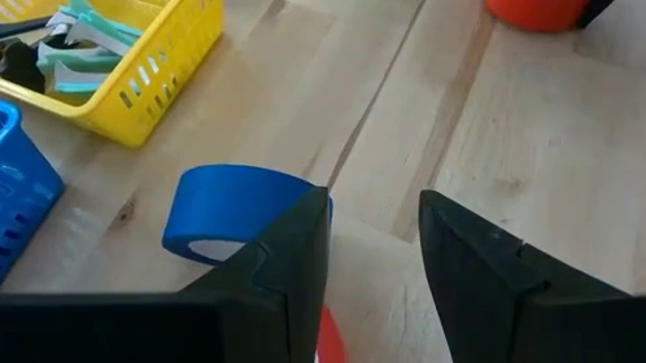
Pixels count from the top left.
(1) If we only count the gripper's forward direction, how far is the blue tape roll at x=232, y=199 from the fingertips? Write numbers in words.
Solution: One inch
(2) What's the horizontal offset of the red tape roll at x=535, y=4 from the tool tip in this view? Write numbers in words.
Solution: Four inches right
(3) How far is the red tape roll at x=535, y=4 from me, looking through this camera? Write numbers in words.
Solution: Nine inches
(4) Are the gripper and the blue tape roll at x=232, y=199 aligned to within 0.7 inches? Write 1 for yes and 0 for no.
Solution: 0
